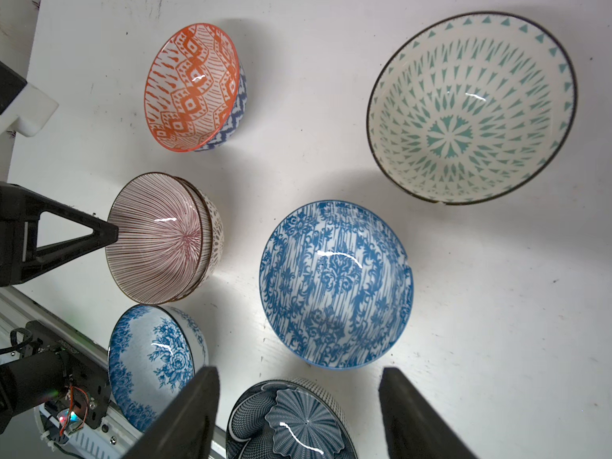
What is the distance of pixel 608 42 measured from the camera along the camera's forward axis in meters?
0.20

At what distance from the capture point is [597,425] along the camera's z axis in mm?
195

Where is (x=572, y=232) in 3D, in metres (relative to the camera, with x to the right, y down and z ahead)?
(0.193, 0.002, 0.204)

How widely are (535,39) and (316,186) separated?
0.575 ft

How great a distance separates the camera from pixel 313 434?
9.56 inches

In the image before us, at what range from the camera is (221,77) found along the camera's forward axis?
0.29 metres

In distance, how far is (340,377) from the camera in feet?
0.83

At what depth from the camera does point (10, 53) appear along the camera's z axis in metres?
0.46

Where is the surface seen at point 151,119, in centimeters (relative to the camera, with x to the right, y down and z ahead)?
(-16.2, -10.7, 27.0)

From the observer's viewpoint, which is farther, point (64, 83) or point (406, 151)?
point (64, 83)

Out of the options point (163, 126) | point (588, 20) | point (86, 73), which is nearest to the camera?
point (588, 20)

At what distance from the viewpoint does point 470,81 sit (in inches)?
8.41

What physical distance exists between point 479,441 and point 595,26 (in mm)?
304

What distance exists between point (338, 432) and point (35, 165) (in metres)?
0.58

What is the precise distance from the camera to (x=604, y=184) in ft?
0.66

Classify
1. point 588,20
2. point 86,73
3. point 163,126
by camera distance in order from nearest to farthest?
1. point 588,20
2. point 163,126
3. point 86,73

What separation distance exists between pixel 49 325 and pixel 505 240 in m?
0.59

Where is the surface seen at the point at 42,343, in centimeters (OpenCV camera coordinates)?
(-39.6, 15.9, 38.1)

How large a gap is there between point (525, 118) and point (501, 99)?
26mm

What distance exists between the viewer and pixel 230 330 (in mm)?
291

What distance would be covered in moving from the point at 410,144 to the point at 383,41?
99 mm

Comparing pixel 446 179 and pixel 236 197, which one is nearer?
pixel 446 179

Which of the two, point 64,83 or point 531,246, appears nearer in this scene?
point 531,246
